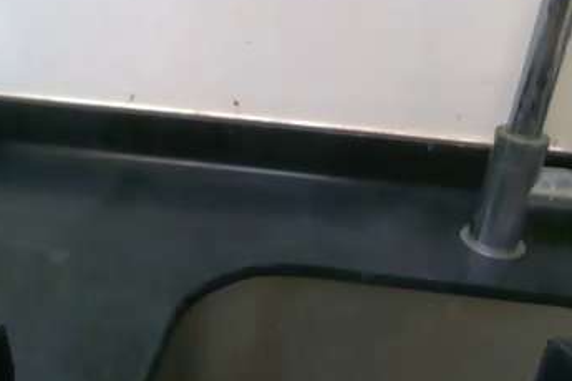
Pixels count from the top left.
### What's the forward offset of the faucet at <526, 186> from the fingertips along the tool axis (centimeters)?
roughly 26.6 cm

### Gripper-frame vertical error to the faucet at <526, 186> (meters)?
0.118 m down

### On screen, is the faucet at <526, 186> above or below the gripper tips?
above

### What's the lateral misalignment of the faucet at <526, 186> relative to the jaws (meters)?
0.171 m right

